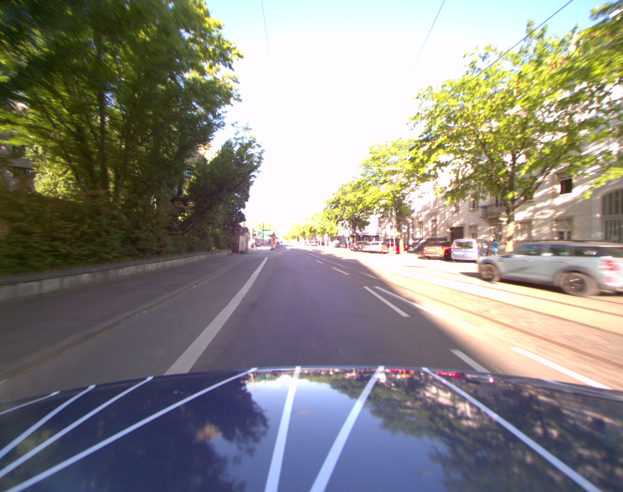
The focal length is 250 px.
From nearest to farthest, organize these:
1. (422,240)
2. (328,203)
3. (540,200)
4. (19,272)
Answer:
(19,272) → (540,200) → (422,240) → (328,203)

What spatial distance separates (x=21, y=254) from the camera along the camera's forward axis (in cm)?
595

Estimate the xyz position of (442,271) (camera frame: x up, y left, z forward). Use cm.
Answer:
(-145, -760, 1488)

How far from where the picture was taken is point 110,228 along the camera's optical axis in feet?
27.3

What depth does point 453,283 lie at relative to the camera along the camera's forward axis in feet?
33.3

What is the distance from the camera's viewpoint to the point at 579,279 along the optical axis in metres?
7.20

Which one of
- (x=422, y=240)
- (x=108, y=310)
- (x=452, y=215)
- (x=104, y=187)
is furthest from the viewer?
(x=422, y=240)

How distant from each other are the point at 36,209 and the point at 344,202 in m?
36.0

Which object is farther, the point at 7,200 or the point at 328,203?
the point at 328,203

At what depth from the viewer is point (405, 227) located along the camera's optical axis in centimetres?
3716

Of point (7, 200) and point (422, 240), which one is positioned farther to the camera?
point (422, 240)

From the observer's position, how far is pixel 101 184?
907 cm

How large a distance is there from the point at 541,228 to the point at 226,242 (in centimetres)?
2587

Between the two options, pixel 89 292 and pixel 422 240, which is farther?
pixel 422 240

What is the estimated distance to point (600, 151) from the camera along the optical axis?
50.7ft

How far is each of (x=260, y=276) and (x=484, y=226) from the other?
73.0ft

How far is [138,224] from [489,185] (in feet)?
74.2

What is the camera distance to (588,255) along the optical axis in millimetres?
7398

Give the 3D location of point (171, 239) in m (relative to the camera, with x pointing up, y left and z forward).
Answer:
(0.34, 7.52, 12.73)

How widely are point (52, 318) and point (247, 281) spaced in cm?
592

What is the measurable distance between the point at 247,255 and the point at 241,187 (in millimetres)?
11283

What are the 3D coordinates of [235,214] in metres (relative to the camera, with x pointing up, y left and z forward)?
(3.60, 8.75, 27.48)

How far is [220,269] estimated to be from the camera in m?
13.6
